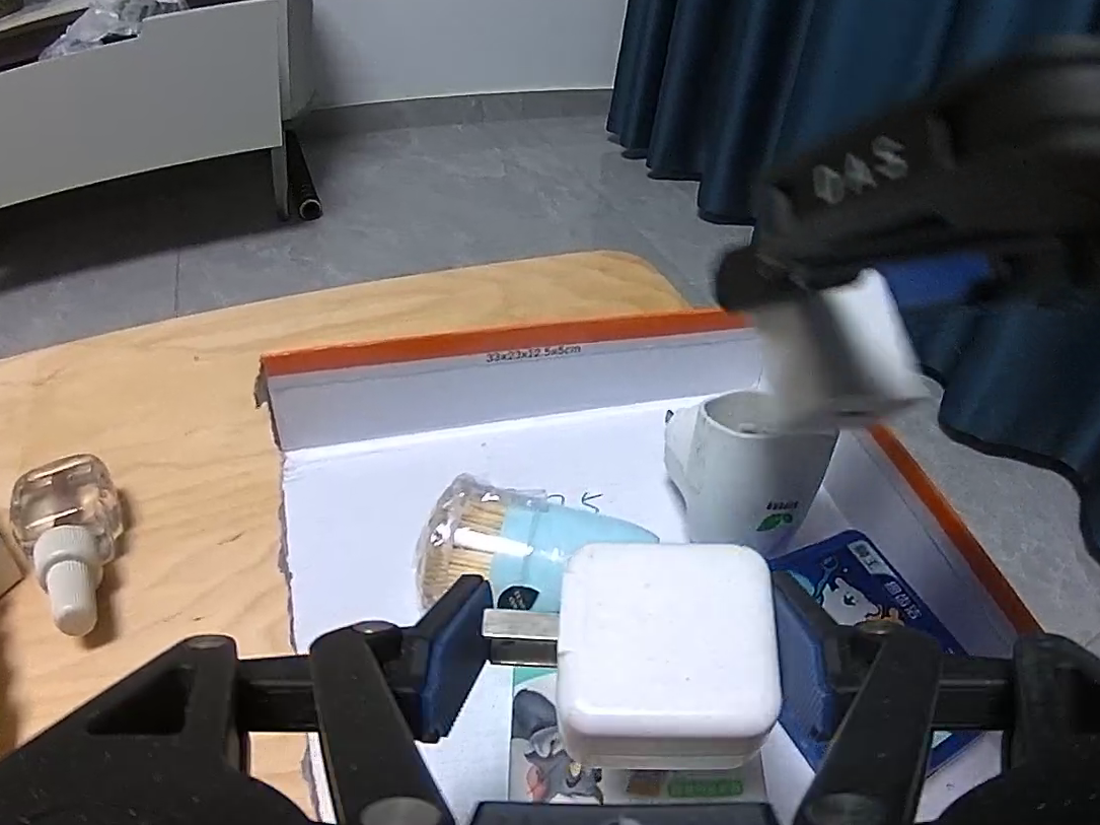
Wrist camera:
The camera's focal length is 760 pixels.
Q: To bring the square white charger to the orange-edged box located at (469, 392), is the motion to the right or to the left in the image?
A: left
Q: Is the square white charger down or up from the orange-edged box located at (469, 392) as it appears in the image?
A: down
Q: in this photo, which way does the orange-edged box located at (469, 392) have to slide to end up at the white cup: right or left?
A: right
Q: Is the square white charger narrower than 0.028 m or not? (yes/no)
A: no
